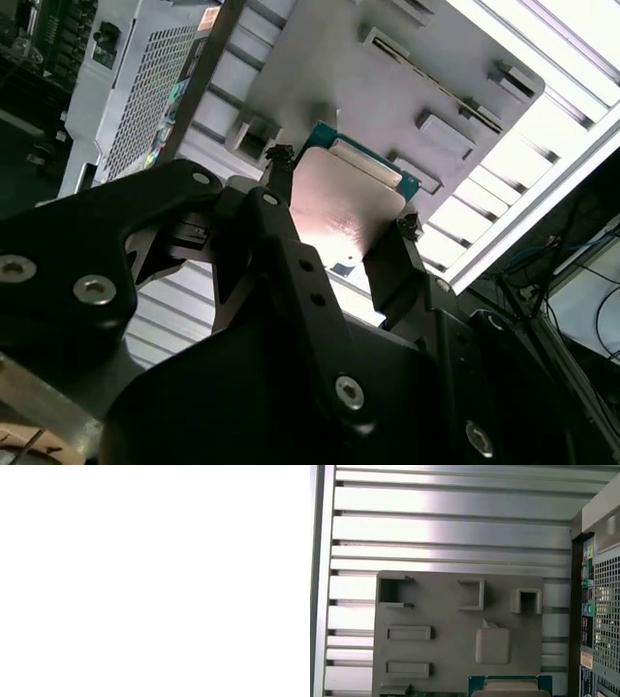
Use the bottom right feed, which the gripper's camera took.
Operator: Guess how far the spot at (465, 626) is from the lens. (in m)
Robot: 0.375 m
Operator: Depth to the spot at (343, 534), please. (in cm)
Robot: 40.2 cm
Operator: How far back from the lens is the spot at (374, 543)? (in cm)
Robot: 40.0 cm
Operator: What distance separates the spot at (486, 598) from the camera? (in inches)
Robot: 14.8 in
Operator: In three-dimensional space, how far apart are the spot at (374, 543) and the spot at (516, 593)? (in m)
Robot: 0.202 m
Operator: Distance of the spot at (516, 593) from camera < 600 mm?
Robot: Yes
